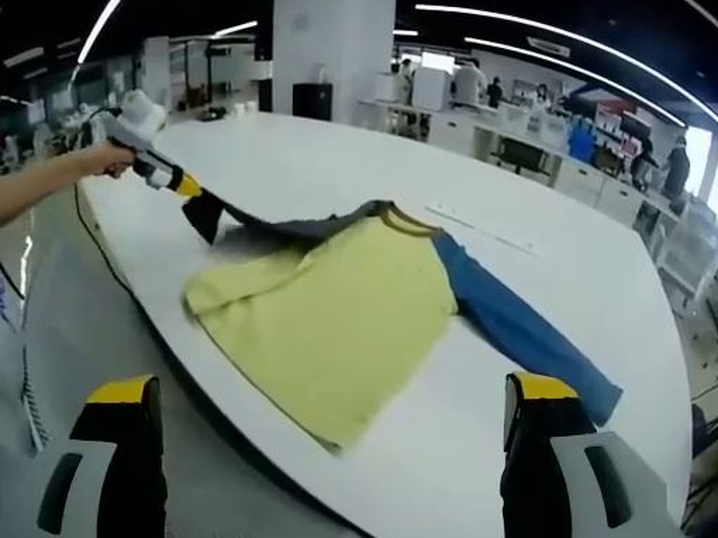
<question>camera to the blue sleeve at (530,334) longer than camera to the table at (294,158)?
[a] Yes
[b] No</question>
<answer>b</answer>
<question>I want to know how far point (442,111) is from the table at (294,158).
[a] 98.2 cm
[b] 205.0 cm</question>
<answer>b</answer>
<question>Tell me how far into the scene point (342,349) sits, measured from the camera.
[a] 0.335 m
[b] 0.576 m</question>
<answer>a</answer>
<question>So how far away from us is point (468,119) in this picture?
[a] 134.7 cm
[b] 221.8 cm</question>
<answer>b</answer>
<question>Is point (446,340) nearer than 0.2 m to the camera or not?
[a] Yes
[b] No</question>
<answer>b</answer>
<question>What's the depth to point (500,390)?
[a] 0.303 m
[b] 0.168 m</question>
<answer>a</answer>
